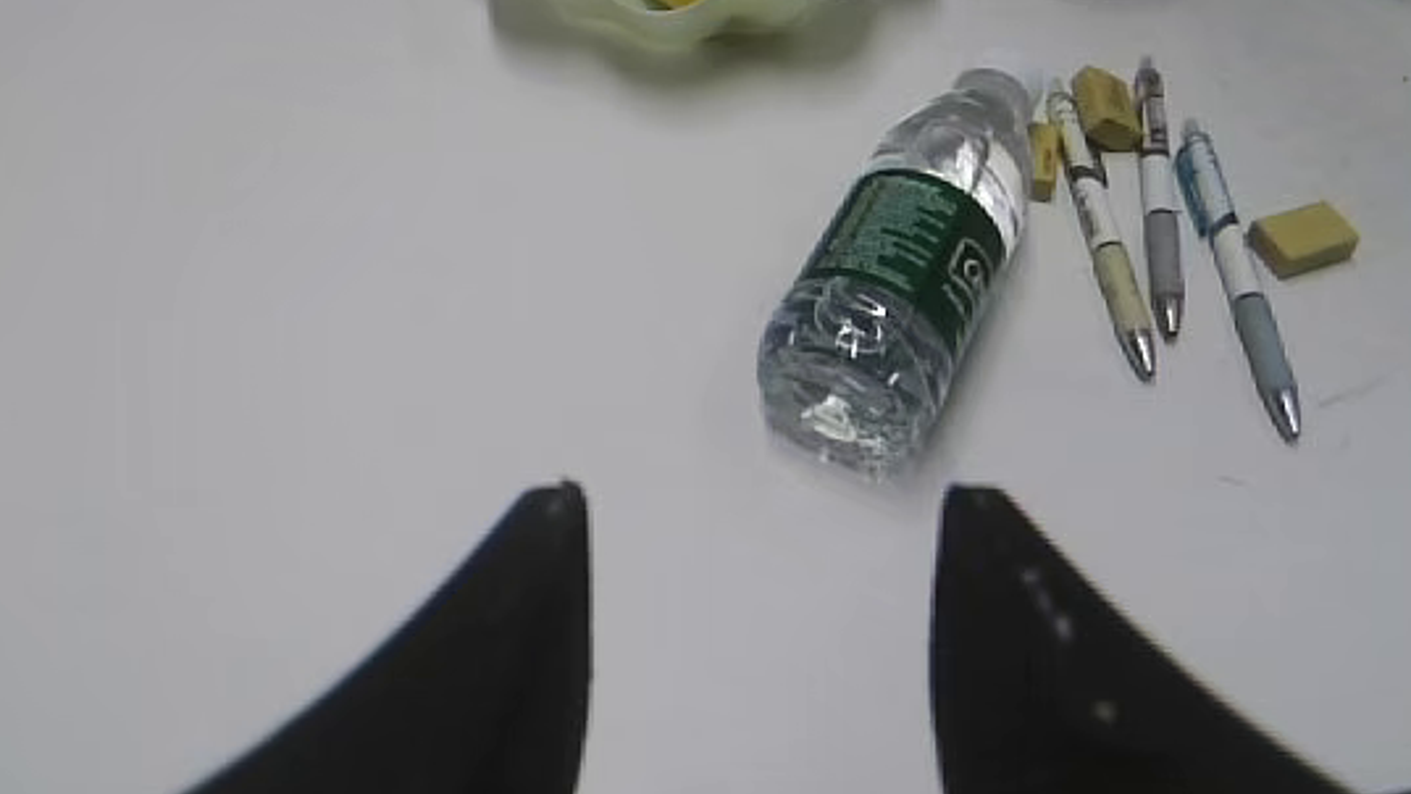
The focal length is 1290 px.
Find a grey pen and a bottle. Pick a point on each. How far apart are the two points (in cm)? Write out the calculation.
Grey pen: at (1199, 172), depth: about 49.4 cm
Bottle: at (863, 345), depth: about 37.8 cm
Difference in the image plane: about 15.0 cm
Depth difference = 49.4 - 37.8 = 11.6 cm
Straight-line distance = sqrt(difference in the image plane^2 + depth difference^2) = sqrt(15.0^2 + 11.6^2) = 19.0 cm
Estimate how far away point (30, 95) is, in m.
0.511
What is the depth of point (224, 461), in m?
0.401
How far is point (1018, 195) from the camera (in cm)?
43.6
